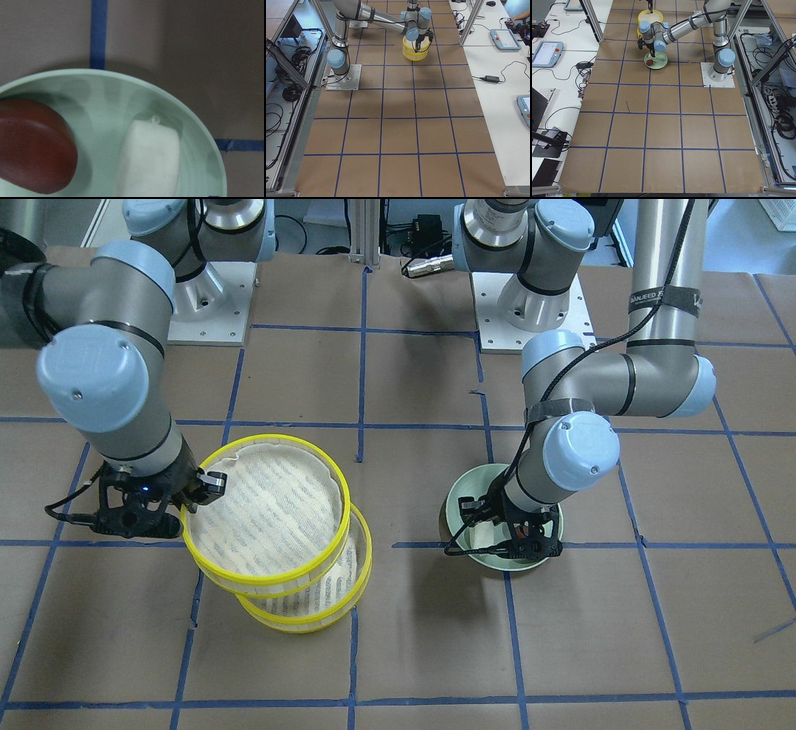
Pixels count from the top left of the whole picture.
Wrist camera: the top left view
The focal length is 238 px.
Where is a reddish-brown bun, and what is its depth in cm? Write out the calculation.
Pixel: (22, 151)
Opposite edges: (5, 180), (40, 102)
Span in the image = √((40 − 5)² + (180 − 102)²) = 85 px
Real span ≈ 4.7 cm
Depth = focal length × real span / span in the image = 238 × 4.7 / 85 = 13.2 cm
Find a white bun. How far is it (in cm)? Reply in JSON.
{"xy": [148, 174], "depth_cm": 15.3}
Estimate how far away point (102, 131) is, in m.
0.171
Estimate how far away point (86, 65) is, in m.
0.159
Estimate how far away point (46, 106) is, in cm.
14.5
